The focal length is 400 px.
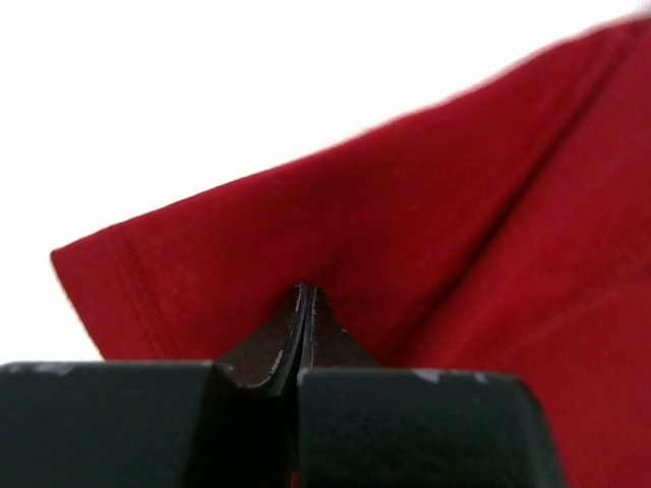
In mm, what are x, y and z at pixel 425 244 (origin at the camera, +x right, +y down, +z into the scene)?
(38, -1, 149)

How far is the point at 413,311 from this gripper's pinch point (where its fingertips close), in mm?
40

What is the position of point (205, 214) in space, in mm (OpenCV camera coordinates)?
(-40, -11, 134)

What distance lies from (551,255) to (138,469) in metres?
0.166

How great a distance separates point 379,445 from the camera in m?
0.029

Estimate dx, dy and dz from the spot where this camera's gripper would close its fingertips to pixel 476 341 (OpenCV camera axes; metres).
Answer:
(0.064, 0.018, 0.002)

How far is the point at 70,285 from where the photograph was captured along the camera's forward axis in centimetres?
13.3

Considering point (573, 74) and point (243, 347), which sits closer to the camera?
point (243, 347)

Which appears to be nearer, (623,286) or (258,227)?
(258,227)

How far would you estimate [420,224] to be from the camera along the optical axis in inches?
5.84

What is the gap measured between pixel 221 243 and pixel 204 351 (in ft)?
0.124

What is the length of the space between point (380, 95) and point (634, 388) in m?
0.165

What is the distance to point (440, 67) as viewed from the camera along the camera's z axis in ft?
0.495

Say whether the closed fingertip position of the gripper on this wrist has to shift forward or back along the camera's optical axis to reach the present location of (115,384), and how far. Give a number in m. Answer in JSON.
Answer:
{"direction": "back", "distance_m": 0.117}

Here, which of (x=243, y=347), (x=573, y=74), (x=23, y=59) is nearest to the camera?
(x=243, y=347)

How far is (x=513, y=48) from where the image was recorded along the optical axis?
0.154 metres

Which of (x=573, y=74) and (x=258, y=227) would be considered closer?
(x=258, y=227)

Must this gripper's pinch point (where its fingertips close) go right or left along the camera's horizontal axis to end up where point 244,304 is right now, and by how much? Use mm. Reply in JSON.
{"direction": "left", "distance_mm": 21}

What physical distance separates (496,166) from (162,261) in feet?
0.422

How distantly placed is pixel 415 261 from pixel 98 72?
0.427ft

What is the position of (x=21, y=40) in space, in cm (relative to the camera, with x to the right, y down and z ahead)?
(-10.1, -6.9, 13.2)

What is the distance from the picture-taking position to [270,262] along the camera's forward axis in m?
0.138

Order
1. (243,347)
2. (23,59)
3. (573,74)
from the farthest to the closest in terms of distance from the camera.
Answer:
1. (573,74)
2. (23,59)
3. (243,347)

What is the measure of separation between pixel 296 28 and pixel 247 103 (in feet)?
0.107

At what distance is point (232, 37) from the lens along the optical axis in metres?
0.141

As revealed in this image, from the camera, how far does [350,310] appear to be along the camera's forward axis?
0.146 m

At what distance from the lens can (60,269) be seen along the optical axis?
0.133 meters
